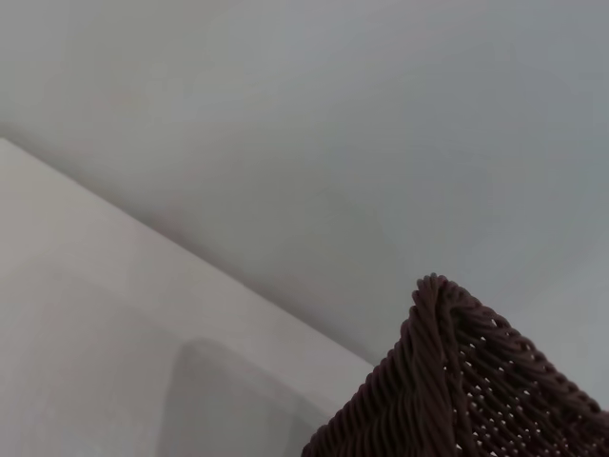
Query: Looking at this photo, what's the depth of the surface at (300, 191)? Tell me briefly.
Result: About 386 mm.
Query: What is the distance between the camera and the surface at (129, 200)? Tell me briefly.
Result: I'd estimate 375 mm.
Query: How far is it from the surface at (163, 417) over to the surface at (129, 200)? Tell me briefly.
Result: 148 mm
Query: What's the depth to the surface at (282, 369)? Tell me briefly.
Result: It's roughly 396 mm from the lens.
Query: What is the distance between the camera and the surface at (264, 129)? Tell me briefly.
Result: Maybe 352 mm.
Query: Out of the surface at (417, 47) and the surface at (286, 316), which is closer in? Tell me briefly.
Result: The surface at (417, 47) is in front.
